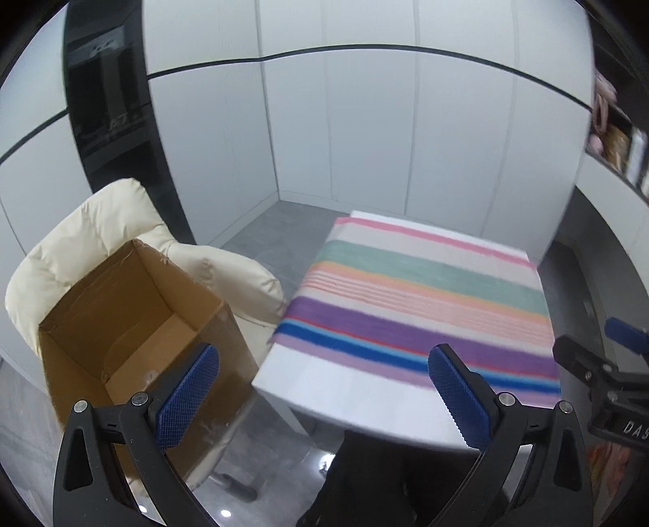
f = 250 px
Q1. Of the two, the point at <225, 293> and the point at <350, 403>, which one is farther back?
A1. The farther one is the point at <225, 293>.

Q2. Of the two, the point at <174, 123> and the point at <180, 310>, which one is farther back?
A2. The farther one is the point at <174, 123>.

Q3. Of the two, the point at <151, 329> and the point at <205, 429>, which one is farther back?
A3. The farther one is the point at <151, 329>.

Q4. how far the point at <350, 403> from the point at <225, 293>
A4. The distance is about 33.1 cm.

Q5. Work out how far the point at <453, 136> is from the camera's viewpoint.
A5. About 94.1 cm.

